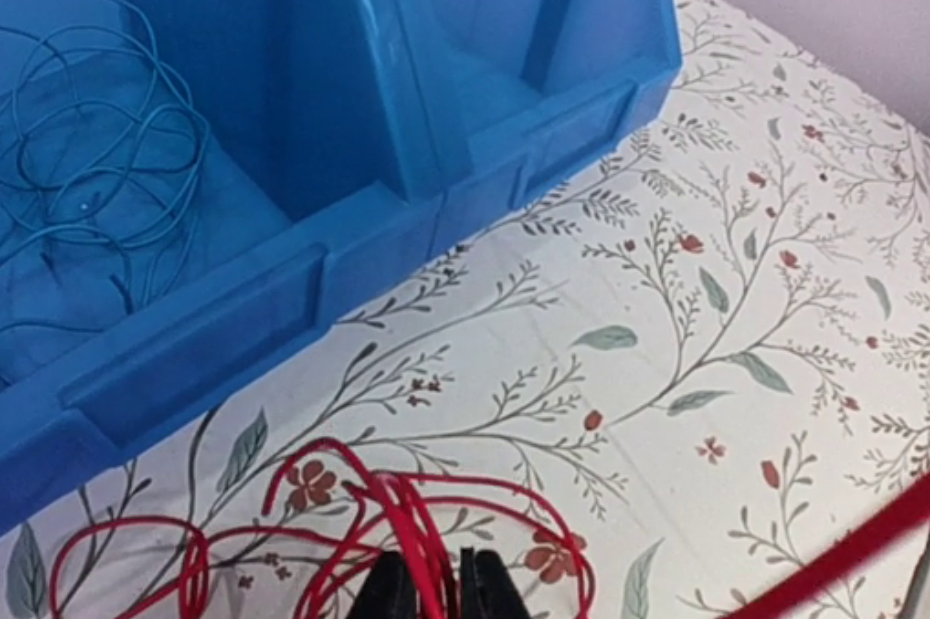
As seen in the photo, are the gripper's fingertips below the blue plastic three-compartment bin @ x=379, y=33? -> Yes
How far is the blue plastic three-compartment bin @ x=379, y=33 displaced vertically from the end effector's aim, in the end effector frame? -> Up by 7.4 cm
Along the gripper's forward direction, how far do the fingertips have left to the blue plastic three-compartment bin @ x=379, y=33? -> 9.5 cm
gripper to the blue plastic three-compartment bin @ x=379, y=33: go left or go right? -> Left
